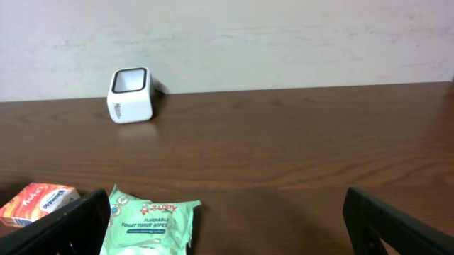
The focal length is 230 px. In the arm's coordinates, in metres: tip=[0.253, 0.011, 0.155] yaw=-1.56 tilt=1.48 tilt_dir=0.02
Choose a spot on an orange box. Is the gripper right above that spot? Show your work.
Orange box: at (41, 197)
Spot straight below the gripper: below the image
Error right in the image ≈ -0.238 m
Error up in the image ≈ 0.133 m
Image right, in the arm's axes = (cos(yaw), sin(yaw)) = (cos(-1.56), sin(-1.56)) = (0.011, -1.000)
Image up, in the arm's axes = (-sin(yaw), cos(yaw)) = (1.000, 0.011)
Move = error right · image right + error up · image up = -0.238 · (0.011, -1.000) + 0.133 · (1.000, 0.011) = (0.130, 0.239) m
Target = tip + move = (0.253, 0.011) + (0.130, 0.239) = (0.383, 0.250) m
Length of the move = √(0.130² + 0.239²) = 0.272 m
Lined up (within 0.02 m)? 0.272 ≥ 0.02, so no
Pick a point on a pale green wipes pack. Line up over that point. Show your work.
Pale green wipes pack: at (150, 226)
Spot straight below the gripper: below the image
Error right in the image ≈ -0.090 m
Error up in the image ≈ 0.093 m
Image right, in the arm's axes = (cos(yaw), sin(yaw)) = (cos(-1.56), sin(-1.56)) = (0.011, -1.000)
Image up, in the arm's axes = (-sin(yaw), cos(yaw)) = (1.000, 0.011)
Move = error right · image right + error up · image up = -0.090 · (0.011, -1.000) + 0.093 · (1.000, 0.011) = (0.092, 0.091) m
Target = tip + move = (0.253, 0.011) + (0.092, 0.091) = (0.345, 0.102) m
Length of the move = √(0.092² + 0.091²) = 0.129 m
Lined up before the move (within 0.02 m)? 0.129 ≥ 0.02, so no
